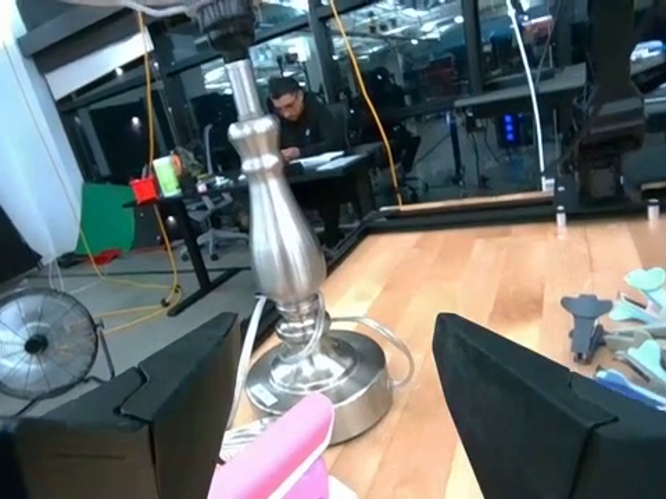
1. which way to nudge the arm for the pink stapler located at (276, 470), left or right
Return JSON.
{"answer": "left"}
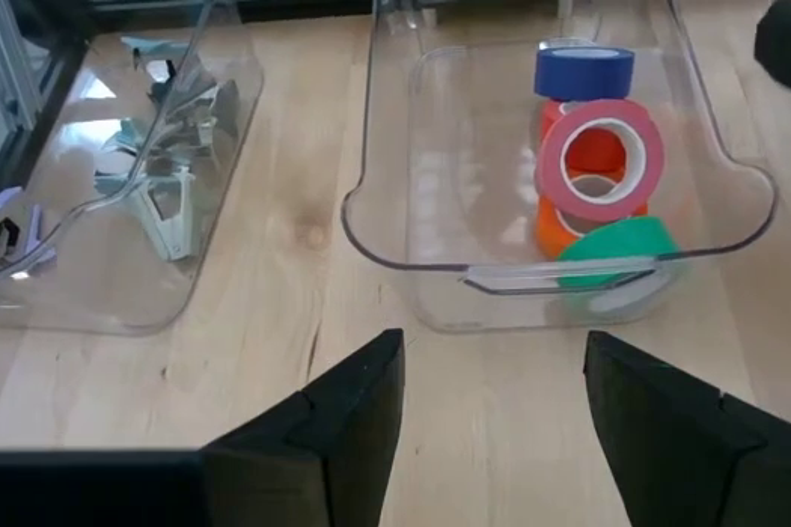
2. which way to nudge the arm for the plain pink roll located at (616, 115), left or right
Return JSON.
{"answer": "right"}
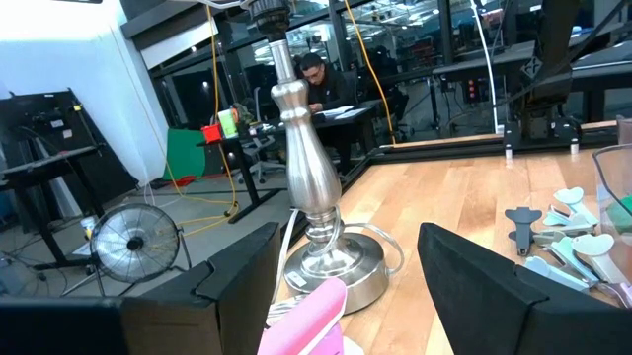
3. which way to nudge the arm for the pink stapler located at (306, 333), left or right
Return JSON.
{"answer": "left"}
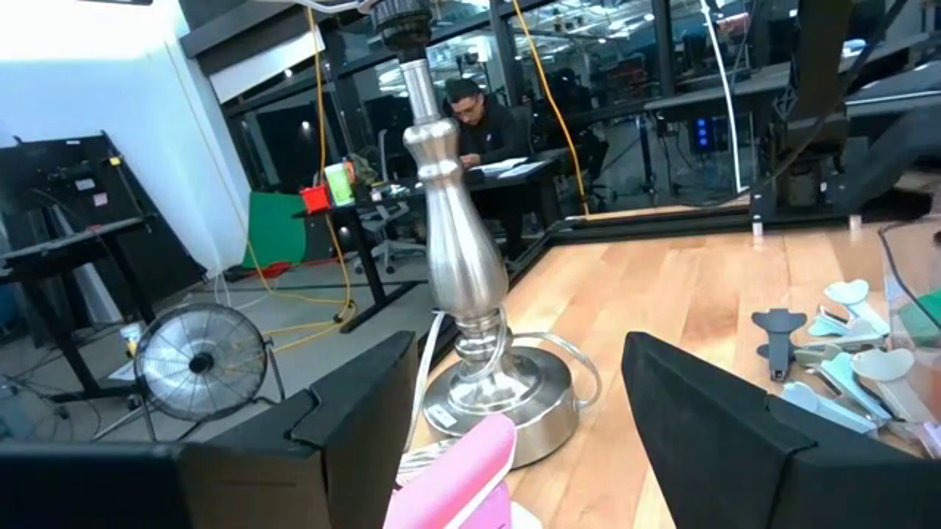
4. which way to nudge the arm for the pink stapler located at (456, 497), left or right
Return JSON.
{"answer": "left"}
